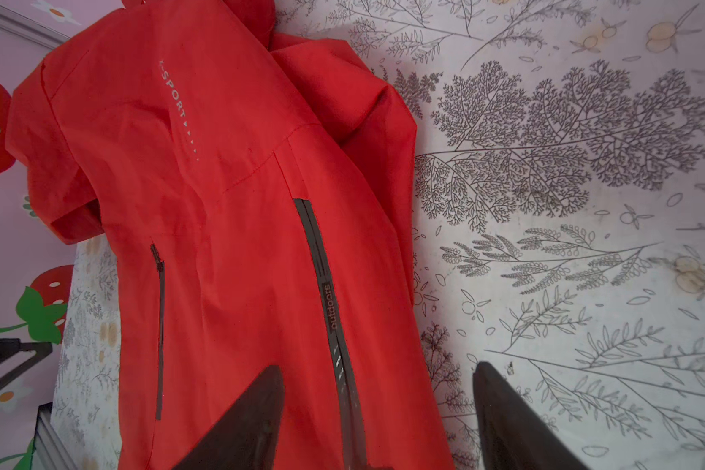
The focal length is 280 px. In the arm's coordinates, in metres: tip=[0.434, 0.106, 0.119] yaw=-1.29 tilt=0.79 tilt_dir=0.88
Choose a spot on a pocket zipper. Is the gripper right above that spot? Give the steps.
Pocket zipper: pixel (159, 262)
Going straight down, the gripper lands at: (459, 330)
Offset right in the image ~ -0.352 m
Offset up in the image ~ 0.044 m
Image right, in the arm's axes = (cos(yaw), sin(yaw)) = (cos(-1.29), sin(-1.29)) = (0.277, -0.961)
Image up, in the arm's axes = (-sin(yaw), cos(yaw)) = (0.961, 0.277)
Move = offset right * image right + offset up * image up = -0.352 * (0.277, -0.961) + 0.044 * (0.961, 0.277) = (-0.055, 0.350) m
New position = tip + move = (0.434, 0.106) + (-0.055, 0.350) = (0.379, 0.456) m
Distance to move = sqrt((-0.055)**2 + 0.350**2) = 0.354 m
Lined up (within 0.02 m)? 0.354 >= 0.02, so no
